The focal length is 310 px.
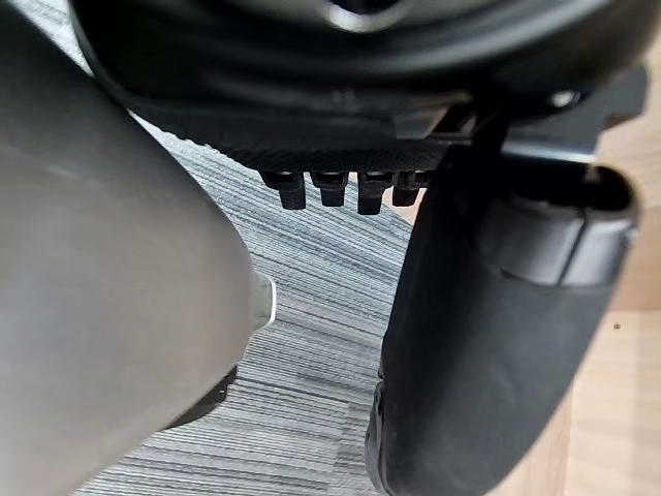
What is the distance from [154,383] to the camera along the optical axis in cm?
7.3

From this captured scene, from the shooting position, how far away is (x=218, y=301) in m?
0.095

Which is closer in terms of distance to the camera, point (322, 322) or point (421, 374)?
point (421, 374)

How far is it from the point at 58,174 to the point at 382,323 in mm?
554

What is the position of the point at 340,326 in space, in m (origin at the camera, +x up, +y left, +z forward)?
(-0.110, 0.008, 0.541)

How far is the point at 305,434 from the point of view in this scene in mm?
488

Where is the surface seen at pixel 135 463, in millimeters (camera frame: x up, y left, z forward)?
(-253, 265, 389)

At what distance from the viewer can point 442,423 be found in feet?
0.199

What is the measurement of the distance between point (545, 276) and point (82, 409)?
84 mm

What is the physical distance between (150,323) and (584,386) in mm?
775

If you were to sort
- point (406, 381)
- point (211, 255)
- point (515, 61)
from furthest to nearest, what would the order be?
point (211, 255)
point (406, 381)
point (515, 61)

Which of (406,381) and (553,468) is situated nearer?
(406,381)

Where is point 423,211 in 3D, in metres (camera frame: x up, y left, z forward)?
(0.010, -0.016, 0.061)

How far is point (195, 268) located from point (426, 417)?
0.067m

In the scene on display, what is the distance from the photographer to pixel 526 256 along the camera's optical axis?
1.81 inches

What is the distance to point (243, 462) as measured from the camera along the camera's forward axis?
1.457 feet

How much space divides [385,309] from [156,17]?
0.566 metres

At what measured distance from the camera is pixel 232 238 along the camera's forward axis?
0.106m

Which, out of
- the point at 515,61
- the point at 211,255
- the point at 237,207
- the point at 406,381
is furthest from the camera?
the point at 237,207

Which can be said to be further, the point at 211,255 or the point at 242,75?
the point at 211,255

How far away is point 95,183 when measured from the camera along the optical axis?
0.058 meters

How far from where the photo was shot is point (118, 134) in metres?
0.063

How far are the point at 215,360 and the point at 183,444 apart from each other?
1.379 ft
